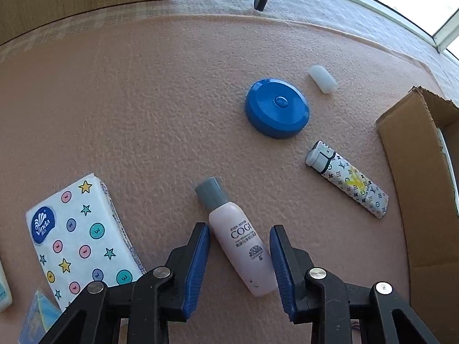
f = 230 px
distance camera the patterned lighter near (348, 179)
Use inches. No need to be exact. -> approx. 6 inches
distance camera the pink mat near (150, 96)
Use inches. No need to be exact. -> approx. 6 inches
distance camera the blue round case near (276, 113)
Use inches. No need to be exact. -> approx. 6 inches
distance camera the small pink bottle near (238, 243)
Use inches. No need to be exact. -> approx. 5 inches
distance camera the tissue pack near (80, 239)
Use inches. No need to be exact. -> approx. 3 inches
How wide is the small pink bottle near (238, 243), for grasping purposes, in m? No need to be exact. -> approx. 0.02 meters
